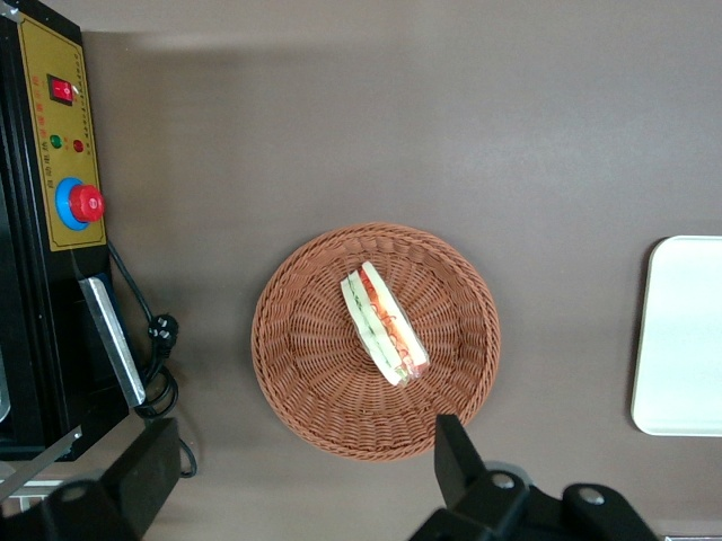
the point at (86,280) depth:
47.8cm
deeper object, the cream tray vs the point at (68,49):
The cream tray
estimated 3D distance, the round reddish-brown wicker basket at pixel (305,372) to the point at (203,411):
15.5cm
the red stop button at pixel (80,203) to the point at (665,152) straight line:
68.4cm
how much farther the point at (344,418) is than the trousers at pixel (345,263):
Not in this picture
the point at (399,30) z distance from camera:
51.5cm
